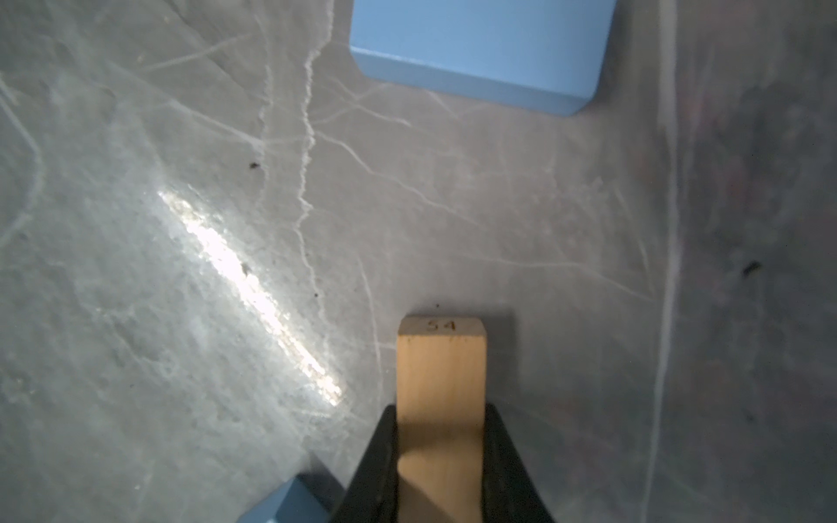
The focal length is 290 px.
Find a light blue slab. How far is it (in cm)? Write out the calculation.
Location: (480, 49)
Endpoints: (353, 57), (603, 57)
Span in pixels = 603 − 353 = 250 px
Actual span ≈ 5.8 cm
Depth = focal length × actual span / span in pixels = 290 × 5.8 / 250 = 6.7 cm
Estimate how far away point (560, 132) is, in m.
0.082
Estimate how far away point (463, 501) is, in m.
0.080
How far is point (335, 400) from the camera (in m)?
0.095
